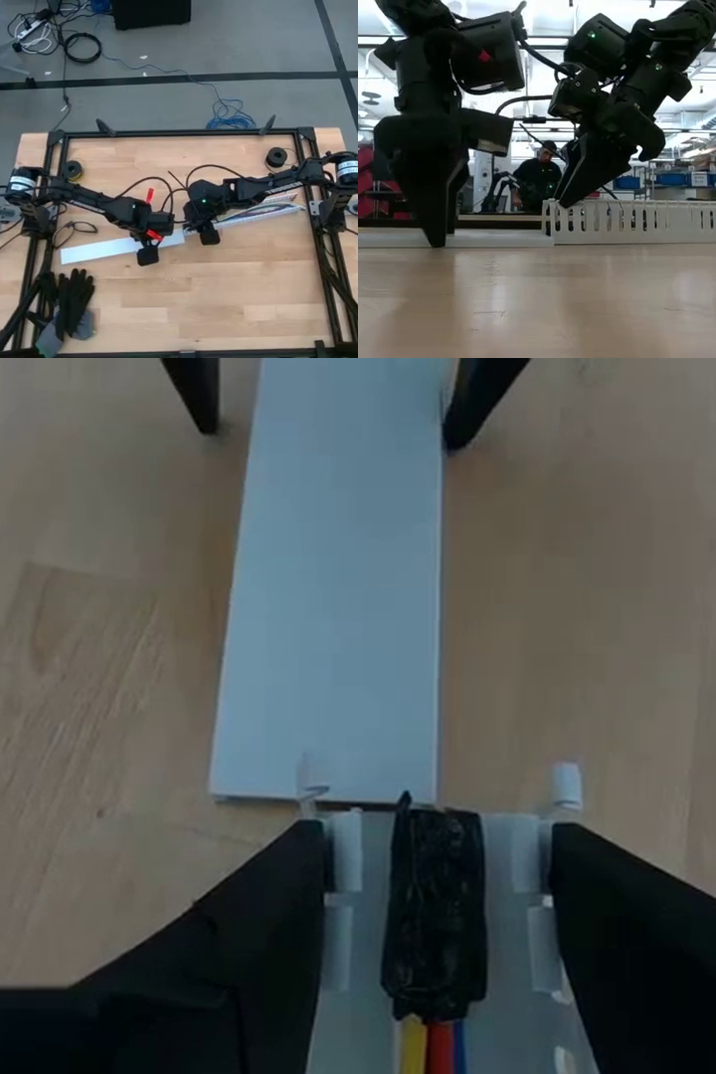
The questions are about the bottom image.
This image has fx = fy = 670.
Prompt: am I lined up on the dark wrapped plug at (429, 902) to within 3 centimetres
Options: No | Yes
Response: Yes

